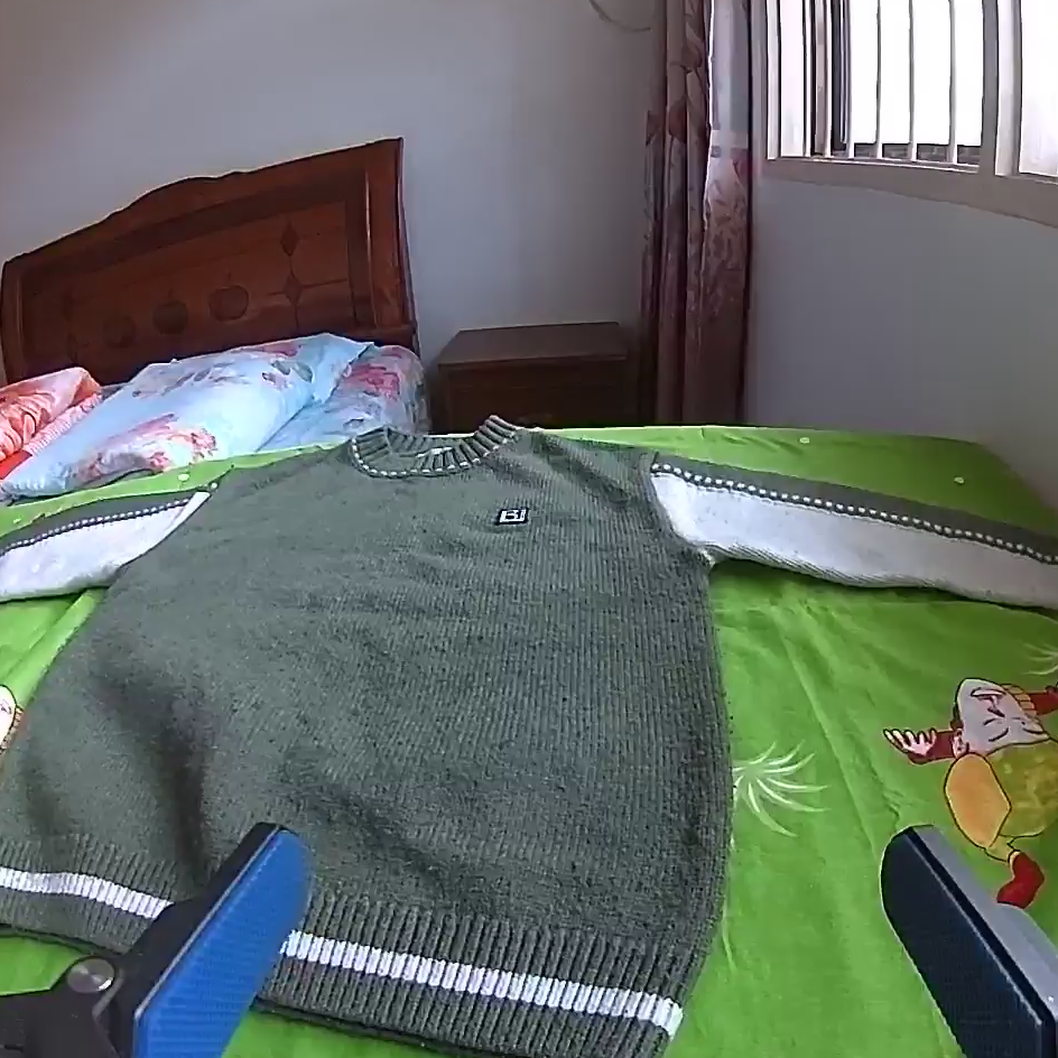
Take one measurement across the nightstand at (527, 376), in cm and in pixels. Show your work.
True size ≈ 54.6 cm
Edges: (431, 381), (640, 372)
Size in pixels = √((640 − 431)² + (381 − 372)²) = 209 px
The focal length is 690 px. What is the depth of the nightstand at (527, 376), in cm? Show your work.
Depth = focal length × true size / size in pixels = 690 × 54.6 / 209 = 180.3 cm
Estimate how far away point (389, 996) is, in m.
0.215
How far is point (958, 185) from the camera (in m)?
0.568
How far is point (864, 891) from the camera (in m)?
0.254
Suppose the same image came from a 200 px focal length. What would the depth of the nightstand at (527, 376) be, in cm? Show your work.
Depth = focal length × true size / size in pixels = 200 × 54.6 / 209 = 52.2 cm
